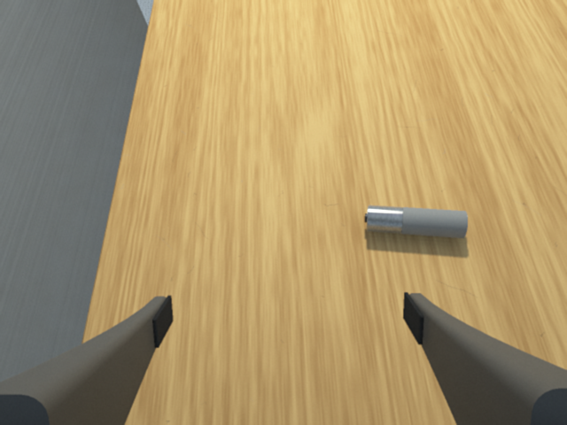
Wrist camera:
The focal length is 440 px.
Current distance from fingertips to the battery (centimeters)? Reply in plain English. The separation between the fingertips and the battery measures 10.6 centimetres.
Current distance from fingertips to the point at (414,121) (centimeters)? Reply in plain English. The separation between the fingertips and the point at (414,121) measures 17.7 centimetres.
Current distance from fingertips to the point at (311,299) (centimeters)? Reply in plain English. The separation between the fingertips and the point at (311,299) measures 7.9 centimetres.
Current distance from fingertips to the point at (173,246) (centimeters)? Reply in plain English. The separation between the fingertips and the point at (173,246) measures 12.3 centimetres.
